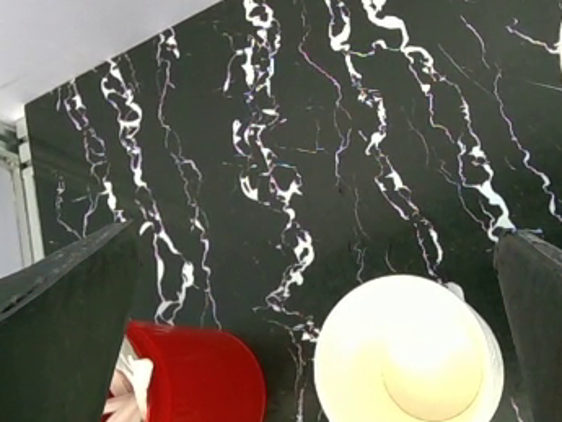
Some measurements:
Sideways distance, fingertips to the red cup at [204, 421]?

left by 75 millimeters

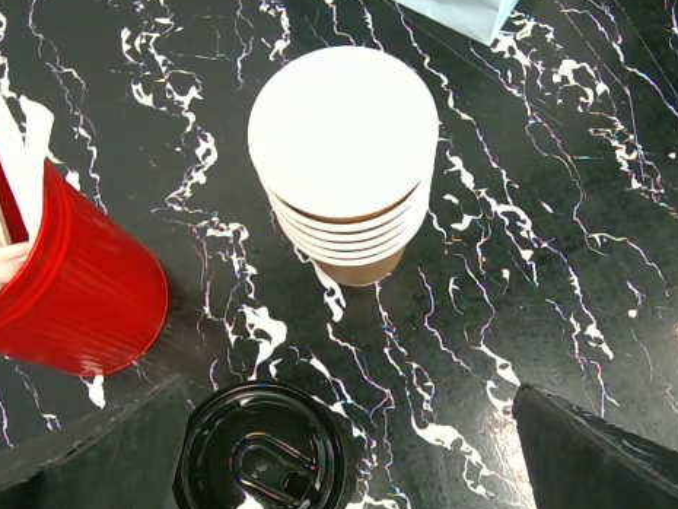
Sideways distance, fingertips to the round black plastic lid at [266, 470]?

left by 50 millimeters

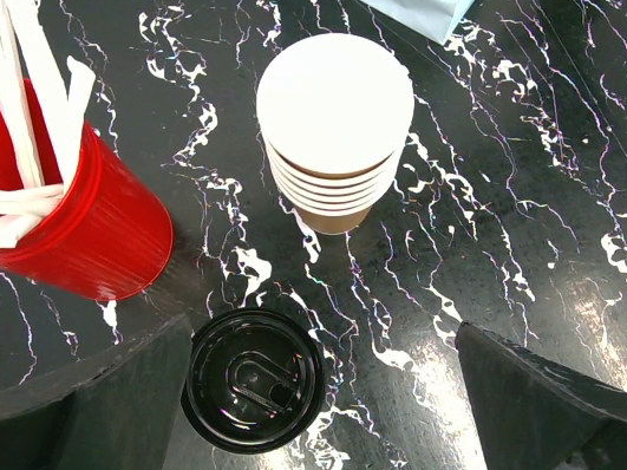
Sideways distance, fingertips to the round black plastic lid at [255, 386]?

left by 48 millimeters

